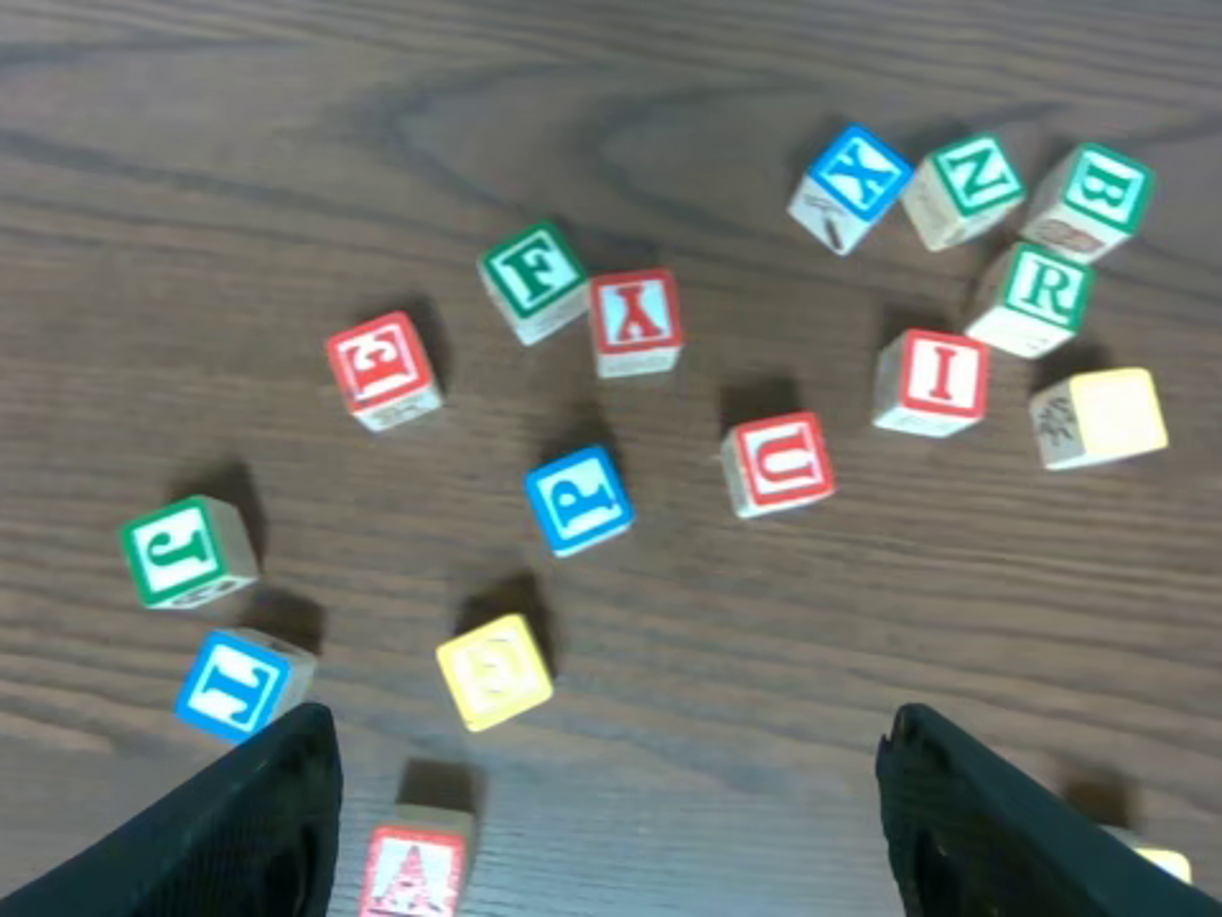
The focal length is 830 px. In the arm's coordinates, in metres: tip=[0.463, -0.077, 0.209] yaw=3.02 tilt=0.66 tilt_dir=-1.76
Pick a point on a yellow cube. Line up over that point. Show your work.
Yellow cube: at (500, 683)
Spot straight below the gripper: (571, 671)
Offset right in the picture ≈ -0.024 m
Offset up in the picture ≈ -0.003 m
Picture right, in the arm's axes = (cos(yaw), sin(yaw)) = (cos(3.02), sin(3.02)) = (-0.993, 0.121)
Picture up, in the arm's axes = (-sin(yaw), cos(yaw)) = (-0.121, -0.993)
Move = offset right × picture right + offset up × picture up = -0.024 × (-0.993, 0.121) + (-0.003) × (-0.121, -0.993) = (0.024, 0.000) m
Target = tip + move = (0.463, -0.077) + (0.024, 0.000) = (0.487, -0.077) m
Distance to move = √(0.024² + 0.000²) = 0.024 m
Lined up before moving (within 0.02 m)? 0.024 ≥ 0.02, so no
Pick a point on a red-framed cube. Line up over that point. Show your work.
Red-framed cube: at (375, 352)
Spot straight below the gripper: (571, 671)
Offset right in the picture ≈ -0.071 m
Offset up in the picture ≈ 0.109 m
Picture right, in the arm's axes = (cos(yaw), sin(yaw)) = (cos(3.02), sin(3.02)) = (-0.993, 0.121)
Picture up, in the arm's axes = (-sin(yaw), cos(yaw)) = (-0.121, -0.993)
Move = offset right × picture right + offset up × picture up = -0.071 × (-0.993, 0.121) + 0.109 × (-0.121, -0.993) = (0.057, -0.117) m
Target = tip + move = (0.463, -0.077) + (0.057, -0.117) = (0.520, -0.194) m
Distance to move = √(0.057² + (-0.117)²) = 0.130 m
Lined up before moving (within 0.02 m)? 0.130 ≥ 0.02, so no
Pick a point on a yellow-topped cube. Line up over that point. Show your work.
Yellow-topped cube: at (1098, 419)
Spot straight below the gripper: (571, 671)
Offset right in the picture ≈ 0.187 m
Offset up in the picture ≈ 0.089 m
Picture right, in the arm's axes = (cos(yaw), sin(yaw)) = (cos(3.02), sin(3.02)) = (-0.993, 0.121)
Picture up, in the arm's axes = (-sin(yaw), cos(yaw)) = (-0.121, -0.993)
Move = offset right × picture right + offset up × picture up = 0.187 × (-0.993, 0.121) + 0.089 × (-0.121, -0.993) = (-0.196, -0.066) m
Target = tip + move = (0.463, -0.077) + (-0.196, -0.066) = (0.267, -0.143) m
Distance to move = √((-0.196)² + (-0.066)²) = 0.207 m
Lined up before moving (within 0.02 m)? 0.207 ≥ 0.02, so no
